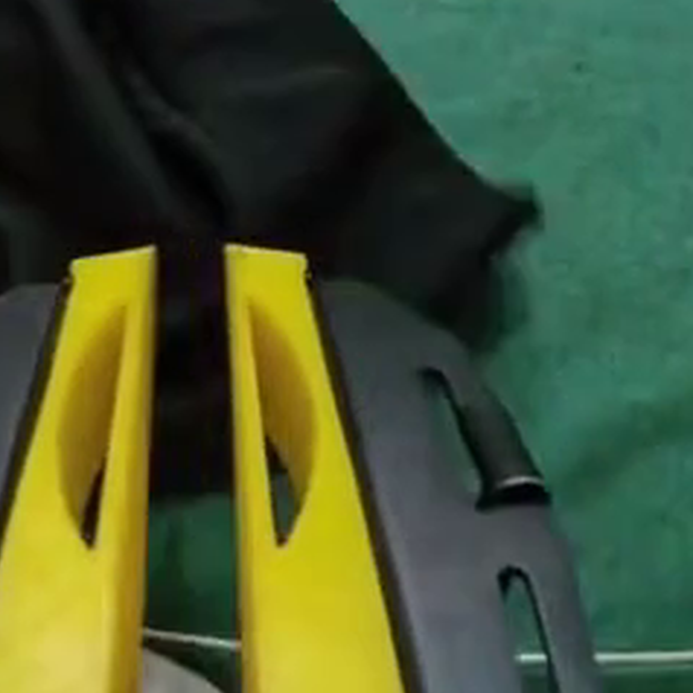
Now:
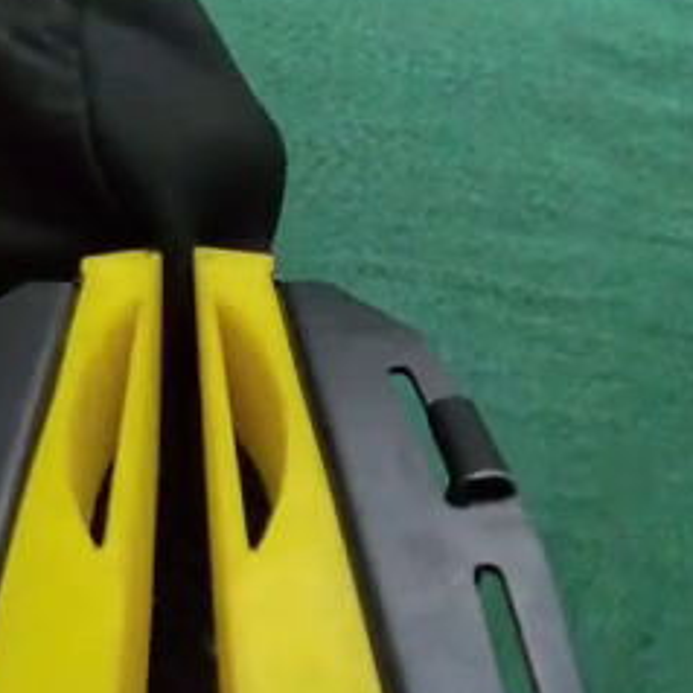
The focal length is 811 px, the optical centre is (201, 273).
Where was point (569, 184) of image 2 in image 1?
out of view
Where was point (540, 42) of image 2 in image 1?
out of view
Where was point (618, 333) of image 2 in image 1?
out of view
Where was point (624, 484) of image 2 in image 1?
out of view
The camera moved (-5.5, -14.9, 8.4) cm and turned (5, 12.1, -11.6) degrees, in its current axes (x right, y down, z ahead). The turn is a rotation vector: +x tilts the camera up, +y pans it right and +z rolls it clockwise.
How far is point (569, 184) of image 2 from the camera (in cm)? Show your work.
In image 1: out of view, so can't triangulate
Estimated depth ≈ 32.2 cm
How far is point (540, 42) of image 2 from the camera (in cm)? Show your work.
In image 1: out of view, so can't triangulate
Estimated depth ≈ 36.7 cm
